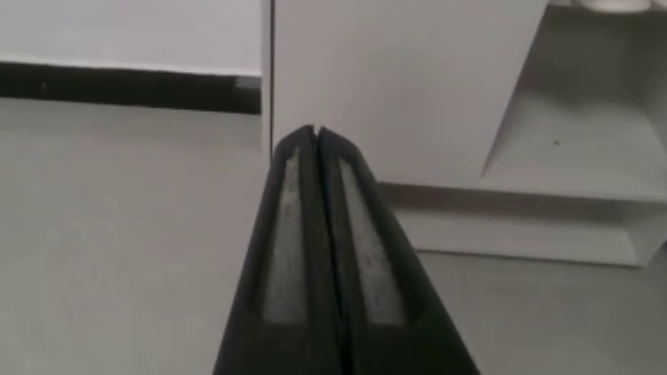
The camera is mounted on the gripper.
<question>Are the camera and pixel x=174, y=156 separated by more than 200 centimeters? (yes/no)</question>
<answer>no</answer>
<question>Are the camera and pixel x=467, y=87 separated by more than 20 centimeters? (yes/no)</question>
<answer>yes</answer>
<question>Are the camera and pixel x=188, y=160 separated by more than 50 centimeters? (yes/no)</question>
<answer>yes</answer>
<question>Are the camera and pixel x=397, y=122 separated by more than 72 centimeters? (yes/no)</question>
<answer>no</answer>
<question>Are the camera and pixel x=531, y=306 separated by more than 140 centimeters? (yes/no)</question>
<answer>no</answer>
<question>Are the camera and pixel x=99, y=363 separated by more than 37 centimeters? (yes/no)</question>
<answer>yes</answer>
